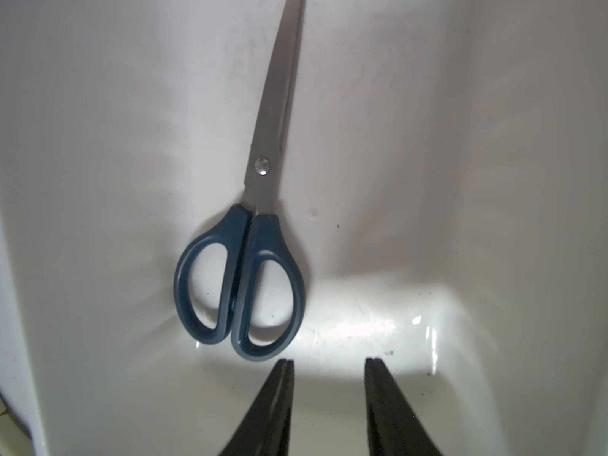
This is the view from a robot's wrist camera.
(1) Give me the depth of the spot at pixel 227,83.
Solution: Depth: 4.8 inches.
(2) The spot at pixel 266,406 vs the spot at pixel 174,235, which is nearer the lens?
Solution: Looks like the spot at pixel 266,406.
(3) How far is the spot at pixel 356,165 from me, looking through this camera?
Solution: Its depth is about 4.5 inches.
